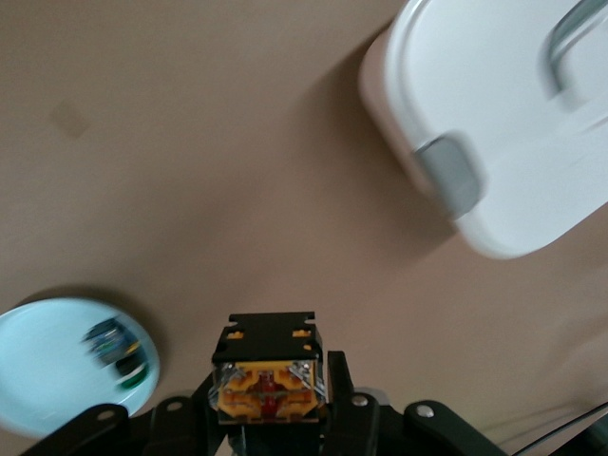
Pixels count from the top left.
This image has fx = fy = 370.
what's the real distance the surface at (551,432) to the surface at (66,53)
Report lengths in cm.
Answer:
90
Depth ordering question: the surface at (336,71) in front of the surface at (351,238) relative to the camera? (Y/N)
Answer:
Y.
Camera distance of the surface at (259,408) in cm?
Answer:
11
